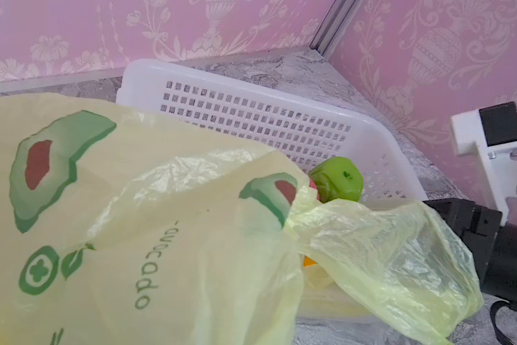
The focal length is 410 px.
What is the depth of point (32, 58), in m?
0.535
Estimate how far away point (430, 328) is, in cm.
21.9
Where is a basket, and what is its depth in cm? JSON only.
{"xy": [315, 132], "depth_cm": 53.1}
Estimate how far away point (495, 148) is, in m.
0.326
